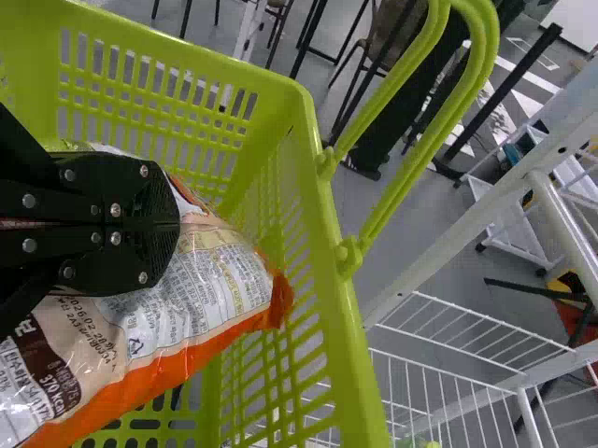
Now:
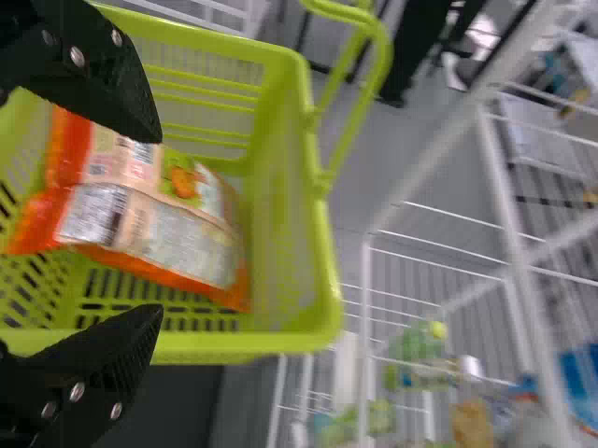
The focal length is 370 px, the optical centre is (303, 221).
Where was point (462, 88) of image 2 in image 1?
[434, 168]
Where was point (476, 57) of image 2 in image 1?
[445, 141]
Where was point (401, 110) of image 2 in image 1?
[377, 183]
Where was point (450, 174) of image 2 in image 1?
[423, 251]
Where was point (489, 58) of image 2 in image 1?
[455, 143]
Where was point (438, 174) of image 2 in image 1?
[411, 250]
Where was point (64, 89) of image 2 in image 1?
on the gripper
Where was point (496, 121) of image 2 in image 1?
[465, 203]
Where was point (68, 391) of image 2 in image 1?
on the gripper
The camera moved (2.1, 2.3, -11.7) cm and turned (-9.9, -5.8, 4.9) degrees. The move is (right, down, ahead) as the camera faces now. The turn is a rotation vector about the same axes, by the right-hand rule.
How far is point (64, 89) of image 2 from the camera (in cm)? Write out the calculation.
In image 1: it moves with the camera, so can't triangulate
Depth by eye ≈ 11.6 cm
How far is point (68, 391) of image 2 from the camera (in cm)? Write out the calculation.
In image 1: it moves with the camera, so can't triangulate
Depth by eye ≈ 10.8 cm
